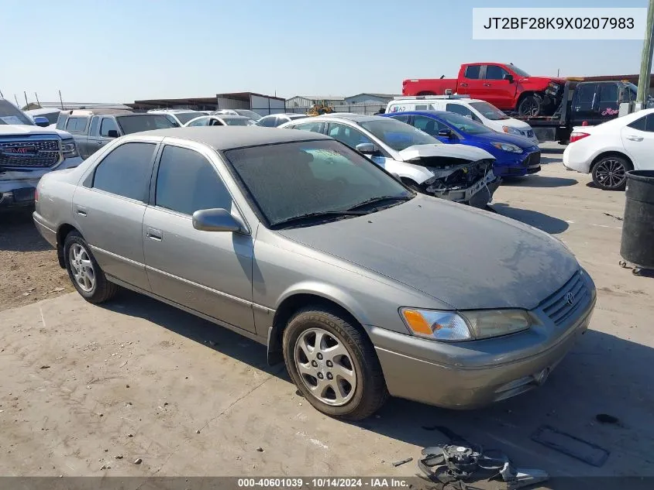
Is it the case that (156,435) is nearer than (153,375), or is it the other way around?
(156,435)

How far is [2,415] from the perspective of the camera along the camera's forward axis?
3440mm

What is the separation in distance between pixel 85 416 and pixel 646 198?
5.21 meters

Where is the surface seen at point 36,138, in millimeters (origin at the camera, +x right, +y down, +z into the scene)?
(-4398, -1616, 8223)

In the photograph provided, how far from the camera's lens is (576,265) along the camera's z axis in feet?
11.7

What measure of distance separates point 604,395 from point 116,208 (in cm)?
378

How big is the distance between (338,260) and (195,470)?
1.36 m

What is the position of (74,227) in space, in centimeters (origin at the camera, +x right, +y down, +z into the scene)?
(-227, -15, 490)

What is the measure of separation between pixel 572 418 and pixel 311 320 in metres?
1.65

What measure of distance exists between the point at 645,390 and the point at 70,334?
14.1ft

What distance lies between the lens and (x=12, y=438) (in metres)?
3.21

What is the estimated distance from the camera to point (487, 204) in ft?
26.0

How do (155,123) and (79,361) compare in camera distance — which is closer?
(79,361)

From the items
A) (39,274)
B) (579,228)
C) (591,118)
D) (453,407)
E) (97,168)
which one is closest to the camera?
(453,407)

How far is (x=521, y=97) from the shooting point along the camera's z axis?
18.7m

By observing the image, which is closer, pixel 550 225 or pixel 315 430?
pixel 315 430

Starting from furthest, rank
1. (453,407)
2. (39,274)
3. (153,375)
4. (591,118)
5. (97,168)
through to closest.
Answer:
(591,118)
(39,274)
(97,168)
(153,375)
(453,407)

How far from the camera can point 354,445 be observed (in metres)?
3.04

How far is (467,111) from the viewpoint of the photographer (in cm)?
1425

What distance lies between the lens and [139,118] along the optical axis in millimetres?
12254

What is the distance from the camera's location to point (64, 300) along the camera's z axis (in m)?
5.26

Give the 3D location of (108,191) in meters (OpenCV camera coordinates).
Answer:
(-1.83, -0.45, 4.56)

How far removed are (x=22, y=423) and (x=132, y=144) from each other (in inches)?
90.1
